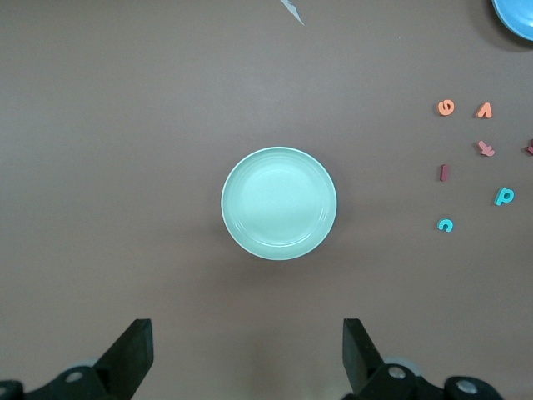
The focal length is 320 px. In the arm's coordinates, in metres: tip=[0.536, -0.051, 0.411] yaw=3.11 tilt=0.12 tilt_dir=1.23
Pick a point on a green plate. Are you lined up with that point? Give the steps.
Green plate: at (278, 203)
Spot straight below the gripper: (272, 190)
Offset right in the picture ≈ 0.011 m
Offset up in the picture ≈ -0.024 m
Picture right, in the arm's axes = (cos(yaw), sin(yaw)) = (cos(3.11), sin(3.11)) = (-1.000, 0.032)
Picture up, in the arm's axes = (-sin(yaw), cos(yaw)) = (-0.032, -1.000)
Move = offset right * picture right + offset up * picture up = 0.011 * (-1.000, 0.032) + (-0.024) * (-0.032, -1.000) = (-0.010, 0.024) m
New position = tip + move = (0.536, -0.051) + (-0.010, 0.024) = (0.526, -0.027) m
Distance to move = sqrt((-0.010)^2 + 0.024^2) = 0.026 m
Lined up (within 0.02 m)? 0.026 >= 0.02, so no
